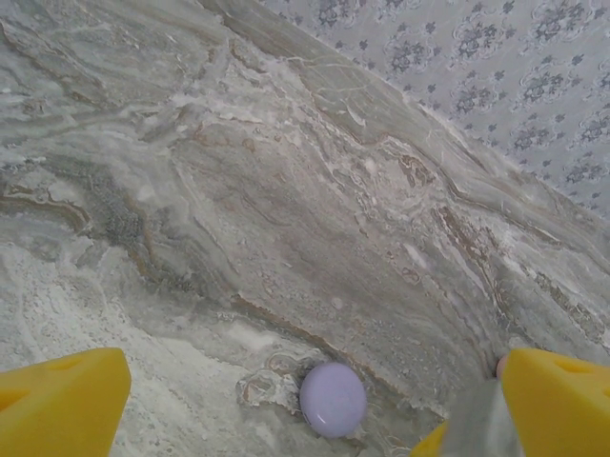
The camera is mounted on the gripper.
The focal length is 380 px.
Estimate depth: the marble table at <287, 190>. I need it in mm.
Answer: 351 millimetres.
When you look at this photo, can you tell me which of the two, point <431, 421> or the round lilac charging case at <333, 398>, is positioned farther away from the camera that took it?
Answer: Point <431, 421> is farther.
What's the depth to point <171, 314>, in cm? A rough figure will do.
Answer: 26 centimetres, roughly.
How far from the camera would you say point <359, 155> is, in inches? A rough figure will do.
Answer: That's 16 inches.
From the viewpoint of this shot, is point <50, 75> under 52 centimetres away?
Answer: Yep.
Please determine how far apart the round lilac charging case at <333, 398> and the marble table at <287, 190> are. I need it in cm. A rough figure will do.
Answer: Approximately 18 centimetres.
